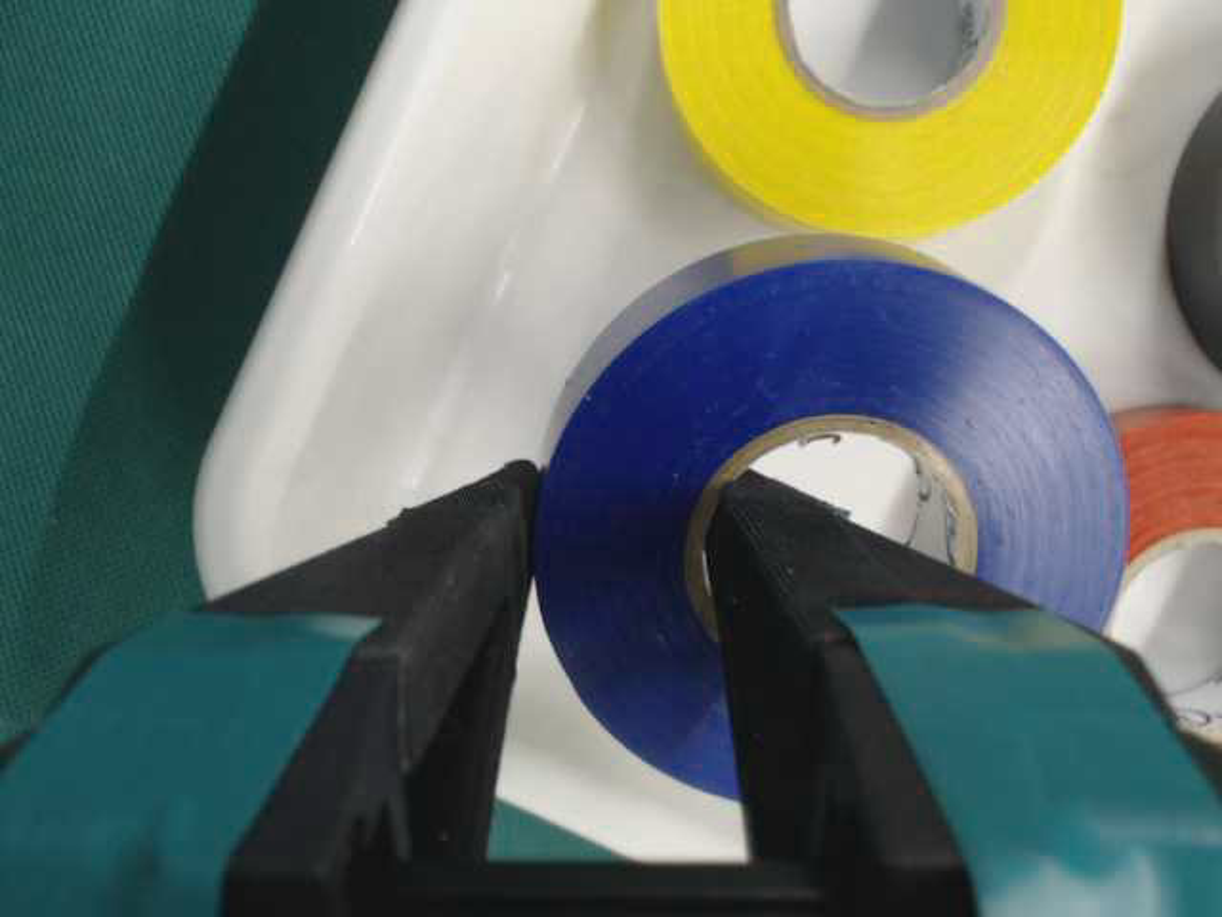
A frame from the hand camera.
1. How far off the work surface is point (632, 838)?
It's 4.2 cm up.
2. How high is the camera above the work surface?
It's 21.9 cm up.
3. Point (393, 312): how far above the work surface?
Its height is 2.6 cm.
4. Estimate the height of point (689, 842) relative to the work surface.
It's 3.9 cm up.
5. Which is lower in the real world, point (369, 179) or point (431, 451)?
It's point (431, 451).
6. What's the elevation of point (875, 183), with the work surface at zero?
Its height is 1.6 cm.
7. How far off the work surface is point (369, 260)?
Its height is 4.0 cm.
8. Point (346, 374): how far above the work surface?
Its height is 3.5 cm.
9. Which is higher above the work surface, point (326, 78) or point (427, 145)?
Point (427, 145) is higher.
